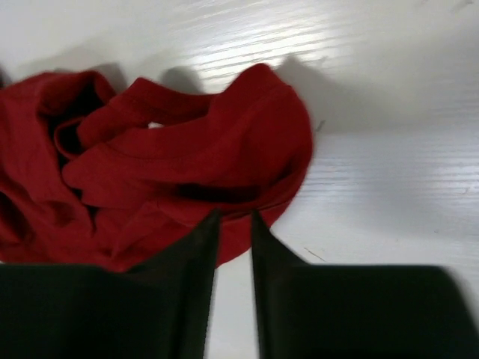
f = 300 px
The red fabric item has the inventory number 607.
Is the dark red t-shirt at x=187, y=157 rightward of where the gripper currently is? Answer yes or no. no
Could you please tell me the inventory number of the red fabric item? The inventory number of the red fabric item is 607.
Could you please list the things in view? Red cloth, dark gripper fingers, pale surface
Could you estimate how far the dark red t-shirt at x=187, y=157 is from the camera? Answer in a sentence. As far as I can tell, the dark red t-shirt at x=187, y=157 is 15.6 centimetres from the camera.
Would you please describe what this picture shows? A crumpled red cloth lies on a pale, shiny surface, with the dark fingers of a gripper at the bottom edge.
